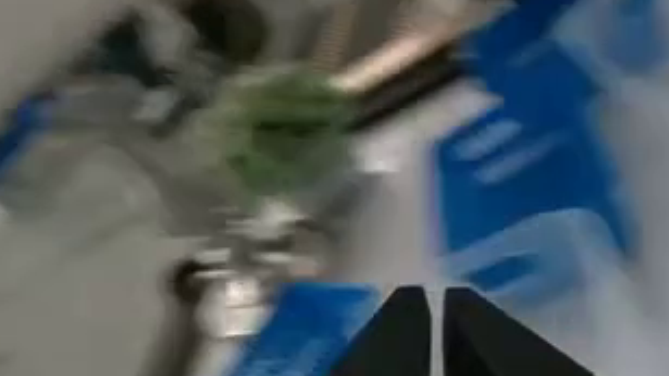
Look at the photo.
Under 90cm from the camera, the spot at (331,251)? Yes.
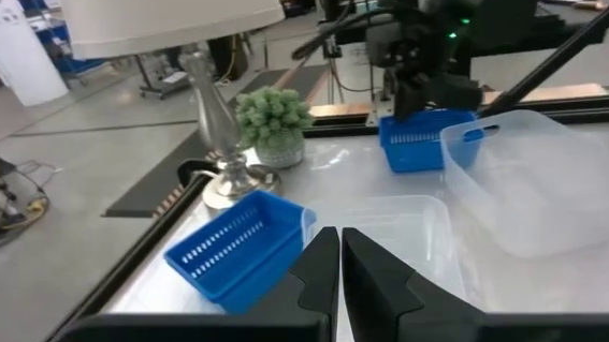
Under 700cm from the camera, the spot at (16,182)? Yes.
